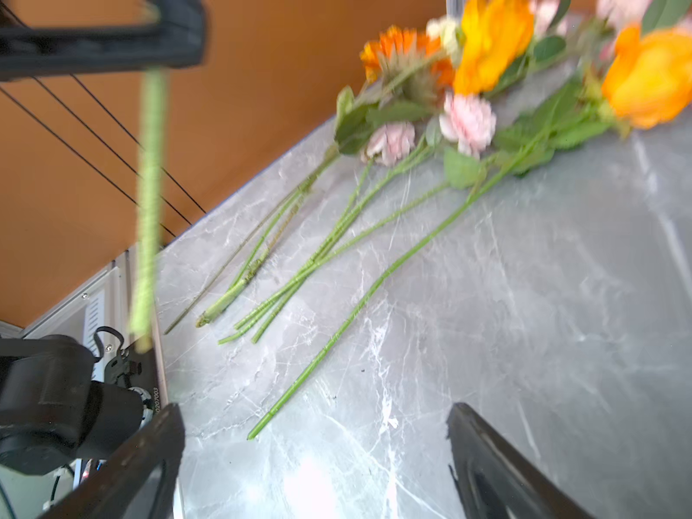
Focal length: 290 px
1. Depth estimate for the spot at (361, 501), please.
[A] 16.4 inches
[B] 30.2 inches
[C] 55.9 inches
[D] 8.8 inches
[D]
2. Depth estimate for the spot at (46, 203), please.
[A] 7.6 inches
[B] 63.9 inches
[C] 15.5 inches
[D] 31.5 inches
[C]
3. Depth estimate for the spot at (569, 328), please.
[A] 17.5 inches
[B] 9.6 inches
[B]
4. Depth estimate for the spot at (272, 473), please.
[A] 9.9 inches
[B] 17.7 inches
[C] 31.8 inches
[A]
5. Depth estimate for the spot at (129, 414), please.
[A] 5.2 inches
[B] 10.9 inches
[B]
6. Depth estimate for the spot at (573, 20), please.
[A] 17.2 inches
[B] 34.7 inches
[A]
